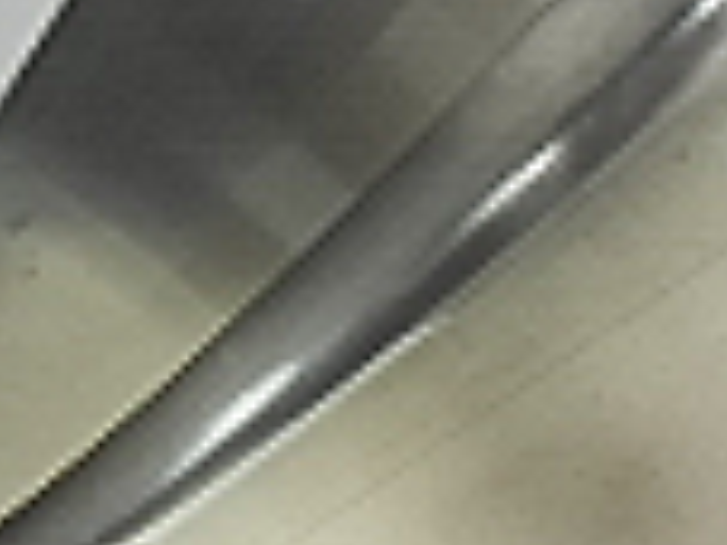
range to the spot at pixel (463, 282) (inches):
5.4
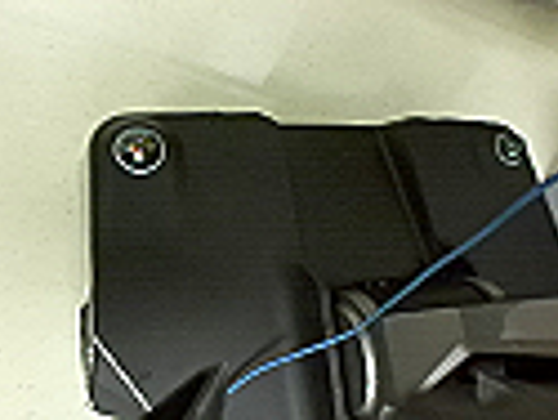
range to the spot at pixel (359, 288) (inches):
17.8
